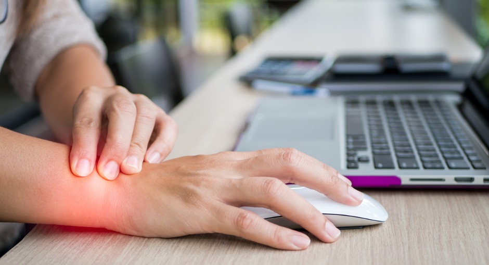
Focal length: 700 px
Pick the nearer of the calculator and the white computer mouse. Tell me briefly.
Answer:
Closer: the white computer mouse
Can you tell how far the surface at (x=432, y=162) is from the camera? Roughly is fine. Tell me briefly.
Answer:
23 inches.
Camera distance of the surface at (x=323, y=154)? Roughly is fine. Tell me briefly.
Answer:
Around 24 inches.
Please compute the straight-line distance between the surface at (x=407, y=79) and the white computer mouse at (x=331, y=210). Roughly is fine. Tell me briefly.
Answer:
Around 15 inches.
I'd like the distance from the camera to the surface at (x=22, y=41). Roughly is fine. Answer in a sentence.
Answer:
The depth is 29 inches.
